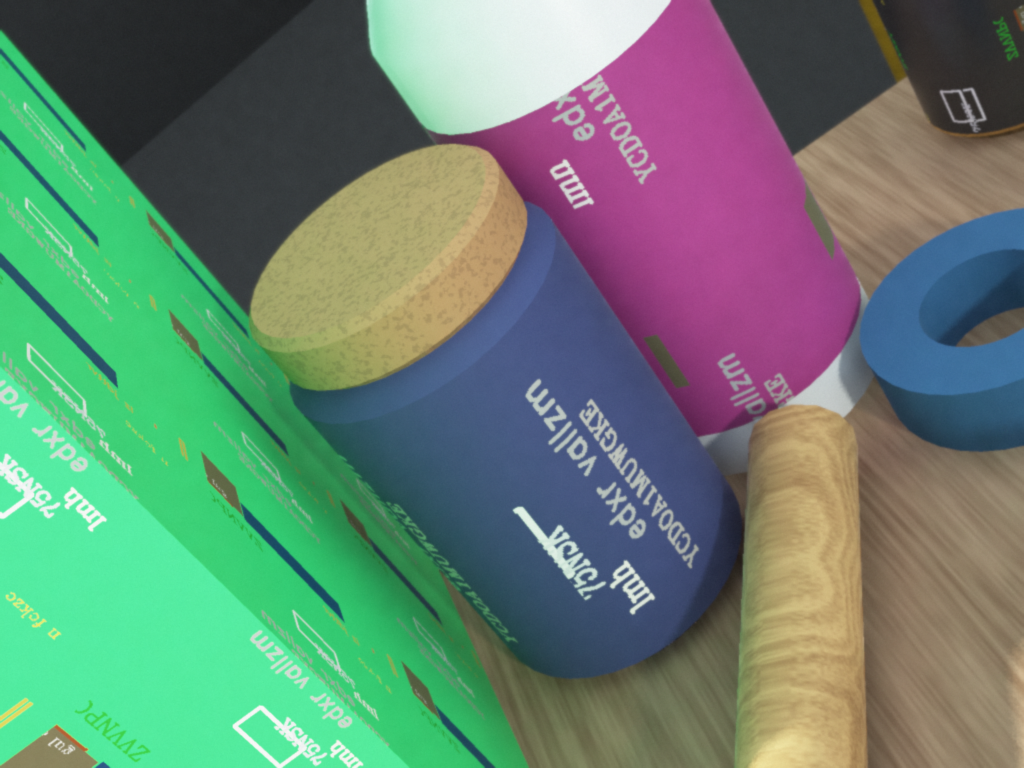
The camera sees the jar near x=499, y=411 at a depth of 28 centimetres.
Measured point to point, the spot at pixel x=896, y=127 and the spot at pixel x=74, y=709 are 31 centimetres apart.
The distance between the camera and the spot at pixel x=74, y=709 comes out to 21 centimetres.
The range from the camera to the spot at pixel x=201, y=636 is 21 centimetres.
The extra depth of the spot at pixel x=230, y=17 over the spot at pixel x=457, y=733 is 274 centimetres.
